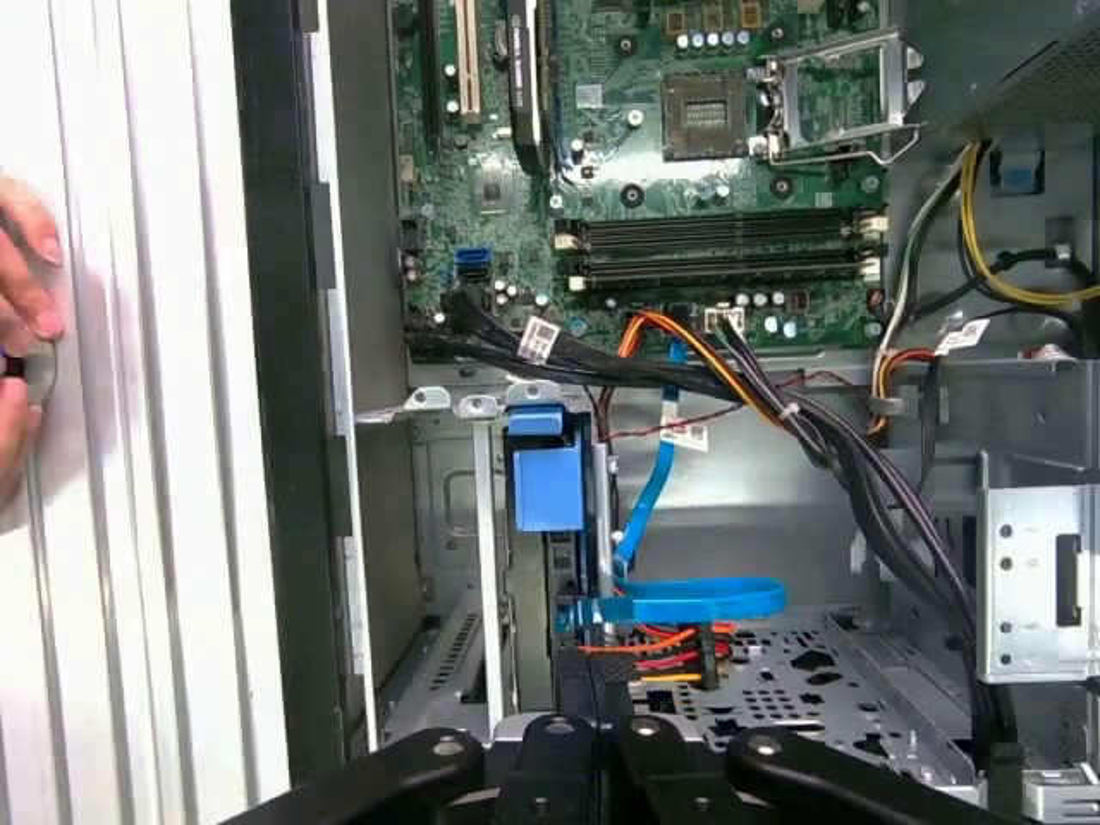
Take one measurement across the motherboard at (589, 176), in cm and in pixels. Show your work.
Real size ≈ 24.8 cm
Opposite edges: (399, 176), (884, 176)
Size in pixels = 884 - 399 = 485 px
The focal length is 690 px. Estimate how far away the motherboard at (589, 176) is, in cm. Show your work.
Distance = focal length · real size / size in pixels = 690 · 24.8 / 485 = 35.3 cm
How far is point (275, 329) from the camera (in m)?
0.205
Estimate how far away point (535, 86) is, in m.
0.282
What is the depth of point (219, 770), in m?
0.407
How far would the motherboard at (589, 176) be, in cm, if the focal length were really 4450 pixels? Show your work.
Distance = focal length · real size / size in pixels = 4450 · 24.8 / 485 = 227.5 cm
